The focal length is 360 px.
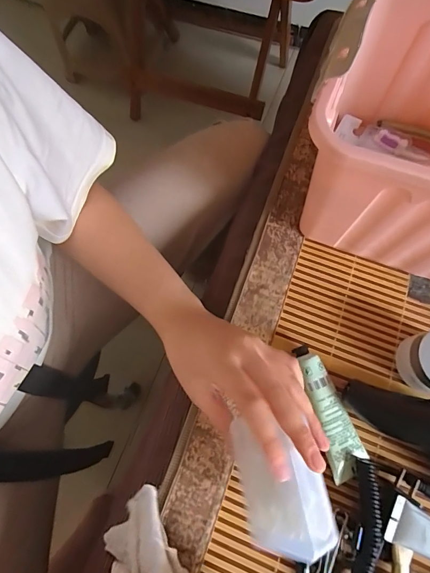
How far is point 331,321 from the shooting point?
0.367 meters

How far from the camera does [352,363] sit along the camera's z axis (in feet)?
1.167

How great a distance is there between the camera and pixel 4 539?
0.406 meters

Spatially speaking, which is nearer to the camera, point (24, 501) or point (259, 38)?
point (24, 501)

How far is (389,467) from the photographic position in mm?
328

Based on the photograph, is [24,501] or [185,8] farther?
[185,8]

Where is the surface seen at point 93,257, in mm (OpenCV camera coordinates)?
(-131, -32, 380)

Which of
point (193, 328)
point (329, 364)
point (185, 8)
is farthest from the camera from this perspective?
point (185, 8)

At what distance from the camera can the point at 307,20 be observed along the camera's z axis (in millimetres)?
945

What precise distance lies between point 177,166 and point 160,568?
395mm

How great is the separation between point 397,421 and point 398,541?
0.283ft

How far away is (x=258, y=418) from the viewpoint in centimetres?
24.8

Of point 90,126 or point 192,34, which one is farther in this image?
point 192,34

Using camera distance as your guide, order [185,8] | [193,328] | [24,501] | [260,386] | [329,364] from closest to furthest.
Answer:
[260,386] < [193,328] < [329,364] < [24,501] < [185,8]

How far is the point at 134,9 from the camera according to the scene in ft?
2.711

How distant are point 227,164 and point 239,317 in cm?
20.7

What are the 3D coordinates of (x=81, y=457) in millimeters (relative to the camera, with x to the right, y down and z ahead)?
(-200, 252, 561)

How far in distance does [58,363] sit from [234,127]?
38.6 cm

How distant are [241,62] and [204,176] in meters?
0.857

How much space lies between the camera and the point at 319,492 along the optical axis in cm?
26.2

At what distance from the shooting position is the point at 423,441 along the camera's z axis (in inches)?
11.73

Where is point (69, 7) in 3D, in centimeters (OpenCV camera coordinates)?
(-37.6, -72.1, 84.4)

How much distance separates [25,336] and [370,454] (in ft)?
1.032
